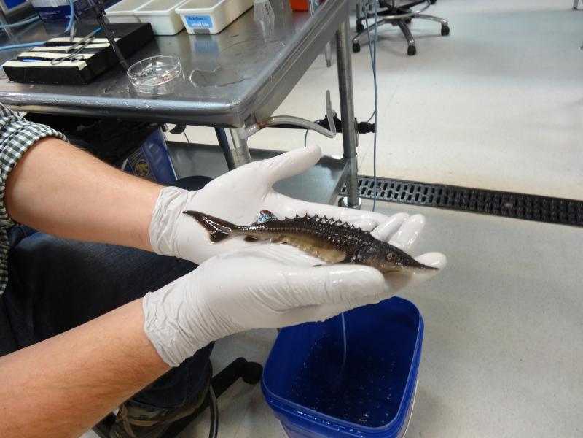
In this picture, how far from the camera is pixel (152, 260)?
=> 42.6cm
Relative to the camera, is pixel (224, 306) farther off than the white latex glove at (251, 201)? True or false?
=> False
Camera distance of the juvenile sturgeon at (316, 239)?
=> 38.5cm
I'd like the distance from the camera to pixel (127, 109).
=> 43.4cm
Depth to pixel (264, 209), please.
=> 42.8cm
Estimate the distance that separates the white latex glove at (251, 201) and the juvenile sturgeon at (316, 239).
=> 7.1cm
